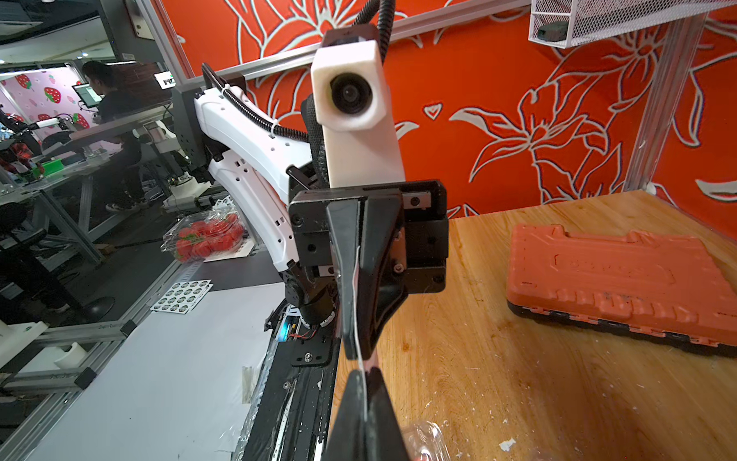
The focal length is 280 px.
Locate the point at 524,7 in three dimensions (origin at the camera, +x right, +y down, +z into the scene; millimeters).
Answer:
(313, -417, 549)

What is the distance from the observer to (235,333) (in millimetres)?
570

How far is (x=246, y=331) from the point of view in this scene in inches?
22.30

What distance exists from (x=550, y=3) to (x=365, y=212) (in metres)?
0.595

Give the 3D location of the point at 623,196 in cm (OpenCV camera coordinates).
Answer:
(61.7, -7.8, 67.0)

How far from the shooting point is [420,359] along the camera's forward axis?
44.4 centimetres

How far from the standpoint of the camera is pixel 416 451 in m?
0.288

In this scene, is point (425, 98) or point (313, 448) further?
point (425, 98)

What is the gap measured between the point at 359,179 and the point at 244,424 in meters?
0.422

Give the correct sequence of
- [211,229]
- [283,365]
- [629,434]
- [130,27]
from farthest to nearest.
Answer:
[211,229], [130,27], [283,365], [629,434]

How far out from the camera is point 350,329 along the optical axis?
0.345ft

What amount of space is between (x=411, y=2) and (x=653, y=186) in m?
0.708

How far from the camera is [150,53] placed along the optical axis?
0.644 m

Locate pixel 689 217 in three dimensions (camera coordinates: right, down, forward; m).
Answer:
(0.665, -0.024, 0.576)

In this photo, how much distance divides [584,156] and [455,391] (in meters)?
0.648

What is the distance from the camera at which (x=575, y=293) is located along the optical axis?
0.416m

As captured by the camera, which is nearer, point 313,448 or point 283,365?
point 313,448

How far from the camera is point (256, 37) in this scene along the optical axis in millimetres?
592

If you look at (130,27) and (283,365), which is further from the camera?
(130,27)

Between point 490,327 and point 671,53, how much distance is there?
0.652 meters

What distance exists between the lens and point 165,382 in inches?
20.02

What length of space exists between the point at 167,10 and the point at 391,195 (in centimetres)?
73.1

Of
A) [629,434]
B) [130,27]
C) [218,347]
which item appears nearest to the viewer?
[629,434]
